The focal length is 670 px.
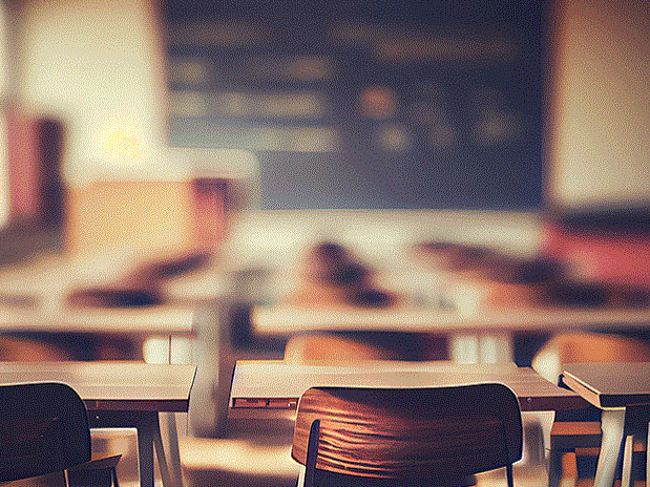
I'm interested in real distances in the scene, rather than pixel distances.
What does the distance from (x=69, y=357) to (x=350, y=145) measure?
15.9 ft

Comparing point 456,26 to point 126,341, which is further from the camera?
point 456,26

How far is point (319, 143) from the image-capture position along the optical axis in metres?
6.55

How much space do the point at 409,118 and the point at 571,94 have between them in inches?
64.7

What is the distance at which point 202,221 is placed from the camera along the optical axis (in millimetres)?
4496

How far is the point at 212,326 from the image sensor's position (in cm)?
243

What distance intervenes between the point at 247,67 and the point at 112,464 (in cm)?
537

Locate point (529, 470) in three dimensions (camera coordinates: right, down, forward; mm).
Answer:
(693, 771, 2332)

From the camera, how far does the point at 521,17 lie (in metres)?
6.54

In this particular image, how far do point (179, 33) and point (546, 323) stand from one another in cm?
538

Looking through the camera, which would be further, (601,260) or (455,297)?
(601,260)

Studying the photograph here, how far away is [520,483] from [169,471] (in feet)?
3.79

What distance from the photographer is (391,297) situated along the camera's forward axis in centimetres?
289

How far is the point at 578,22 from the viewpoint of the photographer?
6.71 metres

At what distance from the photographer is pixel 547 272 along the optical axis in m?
4.04

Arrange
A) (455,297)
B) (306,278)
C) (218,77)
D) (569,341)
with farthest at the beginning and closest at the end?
(218,77) → (306,278) → (455,297) → (569,341)

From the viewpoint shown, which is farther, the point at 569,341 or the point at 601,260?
the point at 601,260

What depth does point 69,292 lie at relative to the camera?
2.72m

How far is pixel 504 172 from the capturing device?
6581mm

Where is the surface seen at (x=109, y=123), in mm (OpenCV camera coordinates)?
(-2162, -1207, 6591)

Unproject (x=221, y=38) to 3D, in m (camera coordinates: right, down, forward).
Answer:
(-1.02, -2.01, 6.45)

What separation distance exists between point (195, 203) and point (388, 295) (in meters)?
2.02

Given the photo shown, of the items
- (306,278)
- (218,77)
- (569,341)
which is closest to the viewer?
(569,341)
